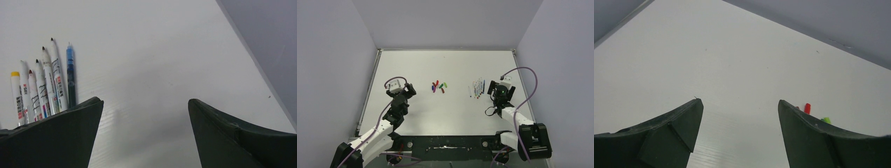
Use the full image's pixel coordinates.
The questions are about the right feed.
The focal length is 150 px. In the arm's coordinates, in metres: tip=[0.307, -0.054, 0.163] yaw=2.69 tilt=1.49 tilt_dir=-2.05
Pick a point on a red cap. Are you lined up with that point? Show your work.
Red cap: pixel (807, 108)
Where the gripper would land if it went straight down: (718, 141)
Offset right in the image ≈ 0.201 m
Offset up in the image ≈ 0.091 m
Image right, in the arm's axes = (cos(yaw), sin(yaw)) = (cos(2.69), sin(2.69)) = (-0.900, 0.436)
Image up, in the arm's axes = (-sin(yaw), cos(yaw)) = (-0.436, -0.900)
Move = offset right × image right + offset up × image up = 0.201 × (-0.900, 0.436) + 0.091 × (-0.436, -0.900) = (-0.221, 0.006) m
Goal = tip + move = (0.307, -0.054) + (-0.221, 0.006) = (0.086, -0.048) m
Length of the move = √((-0.221)² + 0.006²) = 0.221 m
Lined up (within 0.02 m)? 0.221 ≥ 0.02, so no
